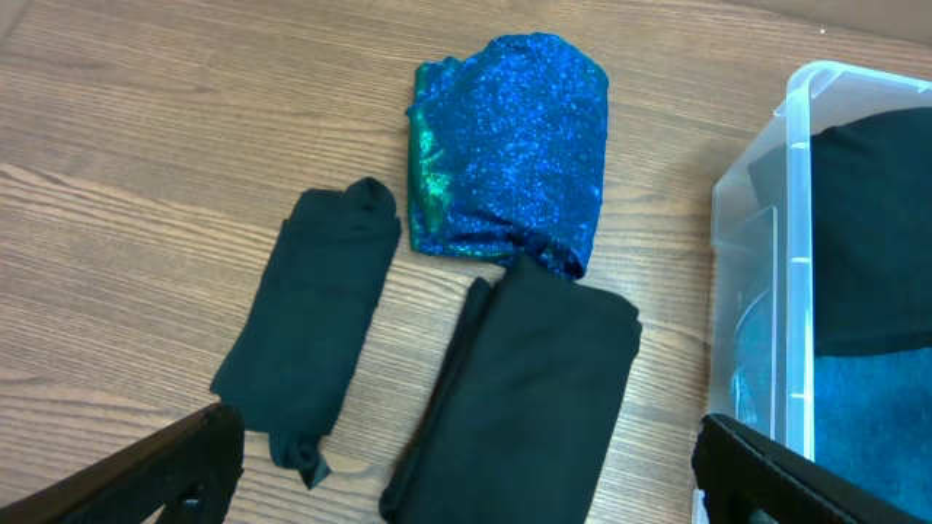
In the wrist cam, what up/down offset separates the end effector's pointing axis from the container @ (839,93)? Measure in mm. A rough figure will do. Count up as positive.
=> 34
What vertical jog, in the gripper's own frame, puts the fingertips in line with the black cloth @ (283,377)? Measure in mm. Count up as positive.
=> -156
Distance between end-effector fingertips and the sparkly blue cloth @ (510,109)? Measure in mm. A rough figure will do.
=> 321
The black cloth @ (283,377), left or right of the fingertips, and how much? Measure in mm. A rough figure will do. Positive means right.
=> -135
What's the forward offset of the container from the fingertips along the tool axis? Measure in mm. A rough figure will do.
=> 279
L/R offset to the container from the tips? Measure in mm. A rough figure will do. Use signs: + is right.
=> 262
